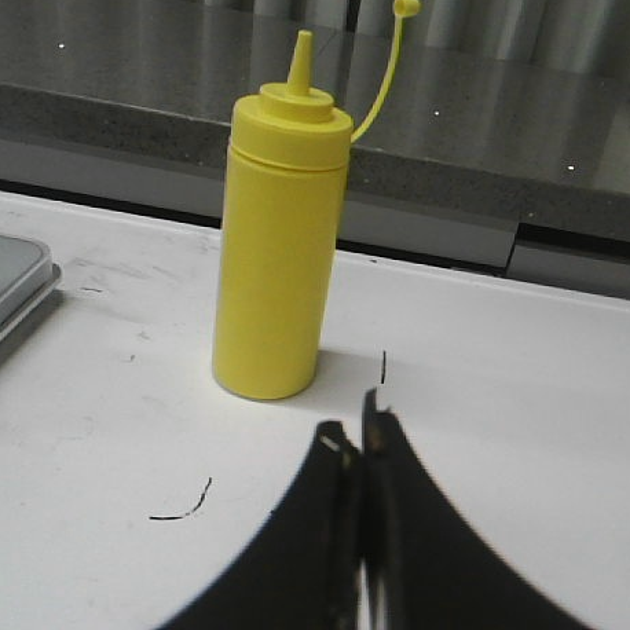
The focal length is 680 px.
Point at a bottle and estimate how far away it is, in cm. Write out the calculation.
Position in the image: (290, 140)
Edges: (228, 168), (343, 201)
Size in the image = sqrt((343 - 228)^2 + (201 - 168)^2) = 120 px
Physical size: about 6.1 cm
Distance = focal length * physical size / size in the image = 680 * 6.1 / 120 = 34.6 cm
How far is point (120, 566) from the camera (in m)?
0.289
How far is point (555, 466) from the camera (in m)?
0.389
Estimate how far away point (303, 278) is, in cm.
36.1
